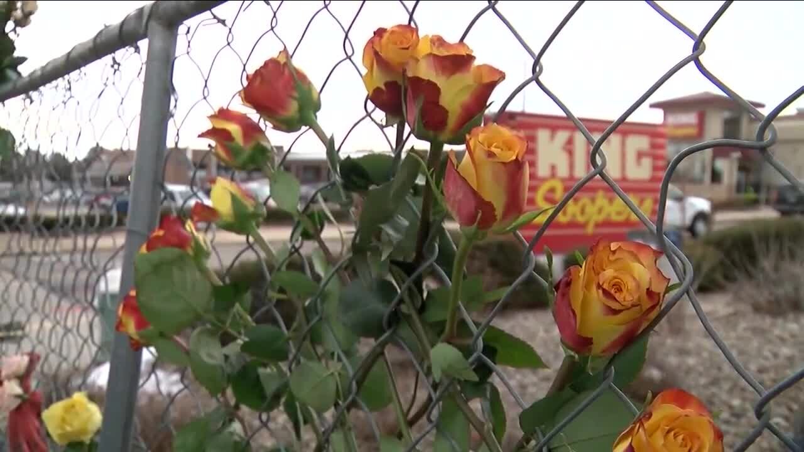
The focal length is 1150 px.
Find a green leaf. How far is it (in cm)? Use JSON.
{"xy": [386, 200], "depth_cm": 71.0}
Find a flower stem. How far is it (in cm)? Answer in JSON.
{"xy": [428, 203], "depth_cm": 69.6}
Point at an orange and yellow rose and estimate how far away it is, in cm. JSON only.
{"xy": [608, 297], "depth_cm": 56.9}
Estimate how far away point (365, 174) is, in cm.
73.8
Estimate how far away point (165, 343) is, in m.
0.86
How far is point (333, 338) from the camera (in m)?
0.79
